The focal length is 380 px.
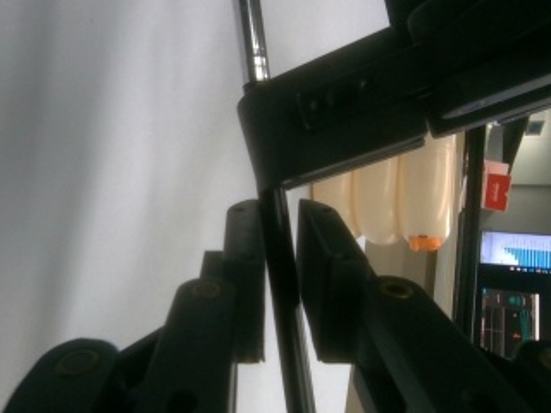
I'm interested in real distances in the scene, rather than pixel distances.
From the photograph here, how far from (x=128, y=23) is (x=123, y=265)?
3.52 inches

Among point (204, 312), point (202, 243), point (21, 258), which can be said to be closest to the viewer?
point (204, 312)

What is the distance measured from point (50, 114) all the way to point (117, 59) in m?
0.033

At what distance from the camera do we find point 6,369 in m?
0.104

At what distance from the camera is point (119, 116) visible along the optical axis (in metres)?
0.130

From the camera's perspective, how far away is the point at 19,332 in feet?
0.350

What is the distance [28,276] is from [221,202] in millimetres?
104

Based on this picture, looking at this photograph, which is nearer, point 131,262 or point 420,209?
point 131,262

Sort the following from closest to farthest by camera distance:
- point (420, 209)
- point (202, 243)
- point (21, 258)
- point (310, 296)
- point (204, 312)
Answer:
point (204, 312) → point (310, 296) → point (21, 258) → point (202, 243) → point (420, 209)

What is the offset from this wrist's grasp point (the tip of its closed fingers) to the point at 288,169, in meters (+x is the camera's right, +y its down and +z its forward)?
(0.003, -0.014, -0.038)

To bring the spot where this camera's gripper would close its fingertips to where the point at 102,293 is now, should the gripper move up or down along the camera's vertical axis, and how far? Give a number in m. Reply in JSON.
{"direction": "down", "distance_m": 0.026}

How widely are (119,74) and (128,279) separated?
0.078 metres

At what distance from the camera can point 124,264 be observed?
0.142 m

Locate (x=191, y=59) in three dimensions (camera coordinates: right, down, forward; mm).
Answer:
(-37, -65, 161)

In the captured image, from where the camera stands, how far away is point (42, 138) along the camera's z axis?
4.16 inches

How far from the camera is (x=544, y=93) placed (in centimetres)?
9.5

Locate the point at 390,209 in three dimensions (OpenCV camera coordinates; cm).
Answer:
(8.0, 0.2, 27.3)

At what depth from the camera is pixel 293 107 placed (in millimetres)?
71

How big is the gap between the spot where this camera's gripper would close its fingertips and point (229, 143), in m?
0.097

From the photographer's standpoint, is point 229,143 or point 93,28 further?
point 229,143

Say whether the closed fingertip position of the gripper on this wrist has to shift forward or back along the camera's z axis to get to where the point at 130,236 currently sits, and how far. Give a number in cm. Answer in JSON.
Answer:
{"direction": "forward", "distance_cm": 3.0}

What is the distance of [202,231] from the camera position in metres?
0.186

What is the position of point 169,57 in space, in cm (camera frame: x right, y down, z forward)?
(-4.3, -6.1, 14.9)

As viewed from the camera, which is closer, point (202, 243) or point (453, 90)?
point (453, 90)

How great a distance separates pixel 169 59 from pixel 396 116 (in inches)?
3.98

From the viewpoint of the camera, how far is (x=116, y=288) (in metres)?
0.139

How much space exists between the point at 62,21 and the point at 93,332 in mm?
105
